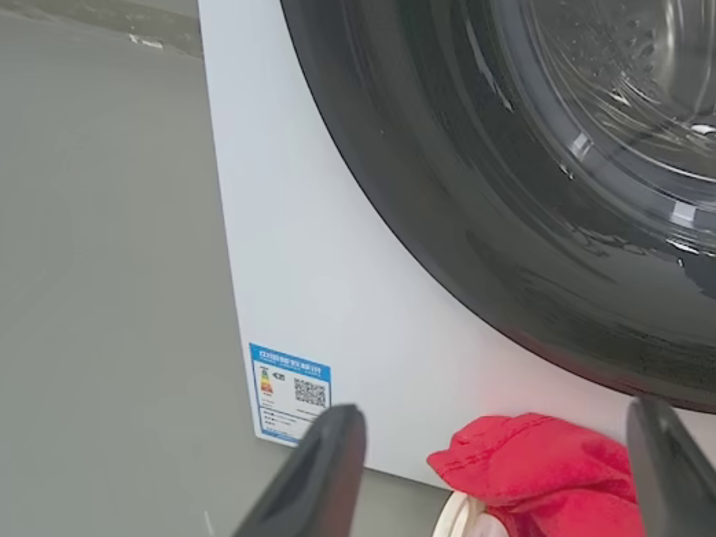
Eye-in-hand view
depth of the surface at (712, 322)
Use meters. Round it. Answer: 0.39 m
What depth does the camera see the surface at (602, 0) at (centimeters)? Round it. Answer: 36 cm
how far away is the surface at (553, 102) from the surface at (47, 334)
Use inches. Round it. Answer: 21 in
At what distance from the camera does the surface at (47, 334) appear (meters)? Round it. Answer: 0.69 m
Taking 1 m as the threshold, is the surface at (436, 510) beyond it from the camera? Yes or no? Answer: No
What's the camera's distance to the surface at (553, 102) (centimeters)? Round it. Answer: 39 cm
